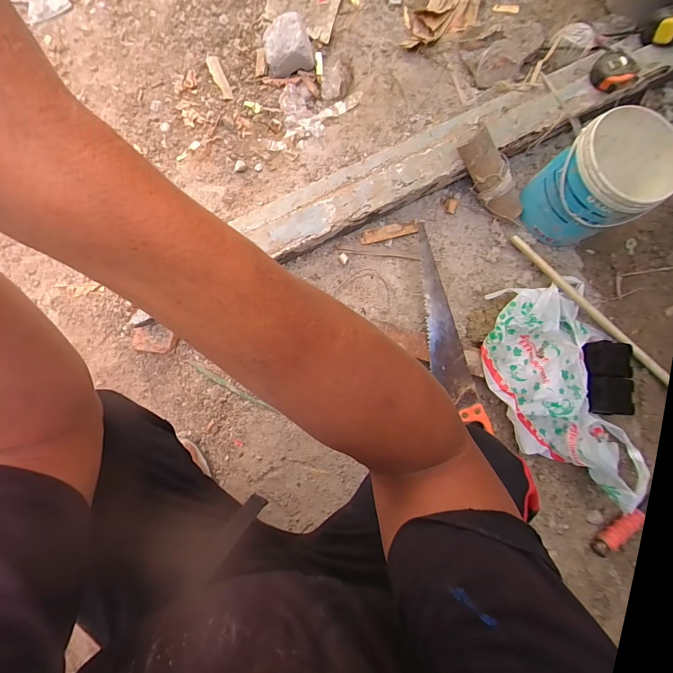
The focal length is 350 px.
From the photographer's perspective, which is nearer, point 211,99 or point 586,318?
point 586,318

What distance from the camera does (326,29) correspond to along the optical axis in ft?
2.617

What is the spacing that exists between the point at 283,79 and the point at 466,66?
41.2cm

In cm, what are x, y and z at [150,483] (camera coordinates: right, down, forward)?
(-18.1, 14.4, 33.9)

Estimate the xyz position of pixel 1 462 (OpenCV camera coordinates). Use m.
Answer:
(-0.208, 0.078, 0.216)

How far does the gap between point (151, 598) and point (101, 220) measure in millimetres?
336

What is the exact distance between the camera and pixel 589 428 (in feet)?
2.011

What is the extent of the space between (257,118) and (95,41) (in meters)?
0.463

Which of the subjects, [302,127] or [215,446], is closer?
[215,446]

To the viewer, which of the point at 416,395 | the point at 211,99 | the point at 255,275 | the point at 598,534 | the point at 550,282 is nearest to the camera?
the point at 255,275

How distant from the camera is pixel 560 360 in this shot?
1.993 ft

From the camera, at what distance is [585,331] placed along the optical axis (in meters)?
0.649

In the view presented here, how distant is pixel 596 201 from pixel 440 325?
0.338m

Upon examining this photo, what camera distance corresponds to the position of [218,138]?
0.775m

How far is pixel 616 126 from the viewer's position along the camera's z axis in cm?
65.2

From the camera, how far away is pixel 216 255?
114 mm

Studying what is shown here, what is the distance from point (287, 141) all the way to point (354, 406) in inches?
30.48

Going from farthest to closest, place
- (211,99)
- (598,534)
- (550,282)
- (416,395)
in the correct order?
(211,99), (550,282), (598,534), (416,395)

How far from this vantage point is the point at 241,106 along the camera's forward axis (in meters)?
0.797

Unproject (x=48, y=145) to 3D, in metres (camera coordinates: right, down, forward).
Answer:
(-0.067, -0.045, 0.081)

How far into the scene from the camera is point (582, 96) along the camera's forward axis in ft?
2.308

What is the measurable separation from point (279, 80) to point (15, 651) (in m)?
0.972

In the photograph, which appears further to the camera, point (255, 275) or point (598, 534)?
point (598, 534)
